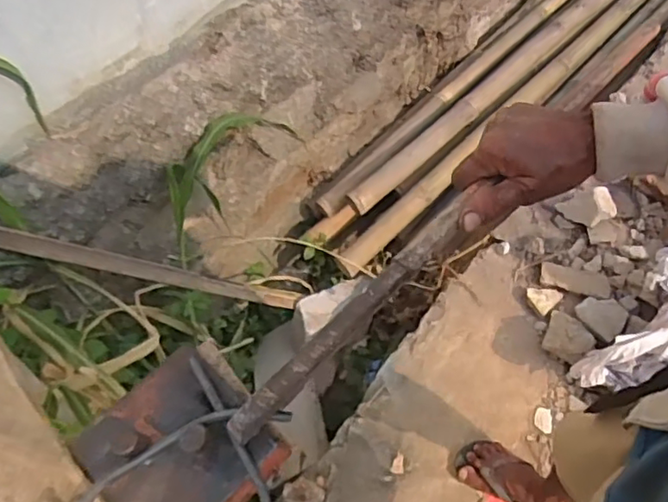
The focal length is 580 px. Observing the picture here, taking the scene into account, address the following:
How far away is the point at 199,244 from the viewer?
171.8 cm

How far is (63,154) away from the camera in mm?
1305

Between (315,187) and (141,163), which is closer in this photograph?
(141,163)

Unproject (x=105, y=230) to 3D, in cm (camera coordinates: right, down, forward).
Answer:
(-51.2, -6.1, 146.5)

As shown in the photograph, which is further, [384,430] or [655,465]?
[384,430]

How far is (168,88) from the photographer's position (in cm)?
137.9

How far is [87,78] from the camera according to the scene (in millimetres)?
1243

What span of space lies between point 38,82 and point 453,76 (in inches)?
49.85

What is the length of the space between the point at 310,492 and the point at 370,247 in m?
0.700

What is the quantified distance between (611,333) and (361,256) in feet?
2.462

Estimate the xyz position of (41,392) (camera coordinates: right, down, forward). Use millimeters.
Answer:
(-409, 194, 973)

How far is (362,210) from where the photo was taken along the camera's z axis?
175.7 cm

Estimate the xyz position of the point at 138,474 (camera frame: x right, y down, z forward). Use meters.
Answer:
(-0.115, 0.134, 0.414)

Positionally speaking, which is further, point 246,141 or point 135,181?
point 246,141

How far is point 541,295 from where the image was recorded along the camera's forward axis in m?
1.413

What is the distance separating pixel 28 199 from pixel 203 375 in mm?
1042

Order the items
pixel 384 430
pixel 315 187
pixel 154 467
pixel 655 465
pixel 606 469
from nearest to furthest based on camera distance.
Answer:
pixel 154 467 → pixel 655 465 → pixel 606 469 → pixel 384 430 → pixel 315 187

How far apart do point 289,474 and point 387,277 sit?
1239mm

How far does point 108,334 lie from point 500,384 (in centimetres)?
94.1

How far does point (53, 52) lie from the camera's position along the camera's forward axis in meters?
1.171

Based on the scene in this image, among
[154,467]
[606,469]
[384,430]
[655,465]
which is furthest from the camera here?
[384,430]

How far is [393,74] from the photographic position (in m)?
1.800

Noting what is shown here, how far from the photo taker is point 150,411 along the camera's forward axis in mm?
423
